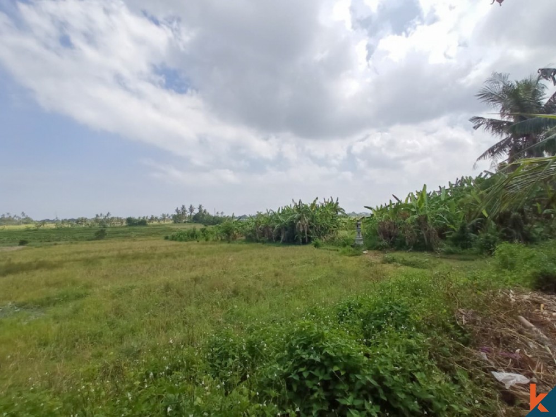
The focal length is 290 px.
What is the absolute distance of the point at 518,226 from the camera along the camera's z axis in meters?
9.52

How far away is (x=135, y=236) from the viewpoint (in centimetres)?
3084

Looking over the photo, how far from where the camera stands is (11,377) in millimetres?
2847

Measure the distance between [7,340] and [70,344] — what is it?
2.87 ft

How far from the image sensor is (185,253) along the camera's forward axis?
1321 cm

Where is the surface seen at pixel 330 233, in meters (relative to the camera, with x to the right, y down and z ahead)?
(3.11, 1.50, 17.09)

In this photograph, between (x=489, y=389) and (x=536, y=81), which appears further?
(x=536, y=81)

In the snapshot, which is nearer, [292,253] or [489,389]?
[489,389]

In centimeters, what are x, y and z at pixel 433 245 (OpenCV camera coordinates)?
(597, 142, 1111)

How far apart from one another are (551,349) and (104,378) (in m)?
4.11

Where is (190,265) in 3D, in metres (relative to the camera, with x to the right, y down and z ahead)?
(-2.89, 1.90, 9.51)

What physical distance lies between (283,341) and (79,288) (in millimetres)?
6151

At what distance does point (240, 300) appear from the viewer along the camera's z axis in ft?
17.5

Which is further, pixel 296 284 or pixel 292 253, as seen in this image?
pixel 292 253

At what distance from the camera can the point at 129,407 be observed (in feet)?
5.78

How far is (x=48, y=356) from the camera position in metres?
3.48

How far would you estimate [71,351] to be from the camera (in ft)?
11.8

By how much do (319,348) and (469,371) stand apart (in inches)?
53.1

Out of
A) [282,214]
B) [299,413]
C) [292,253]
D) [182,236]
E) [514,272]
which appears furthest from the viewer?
[182,236]

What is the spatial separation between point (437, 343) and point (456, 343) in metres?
0.21

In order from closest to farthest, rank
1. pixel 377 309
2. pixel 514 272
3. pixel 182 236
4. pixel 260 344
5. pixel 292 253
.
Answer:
pixel 260 344 → pixel 377 309 → pixel 514 272 → pixel 292 253 → pixel 182 236

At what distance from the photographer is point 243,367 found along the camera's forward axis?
2646mm

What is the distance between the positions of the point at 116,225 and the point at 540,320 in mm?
56776
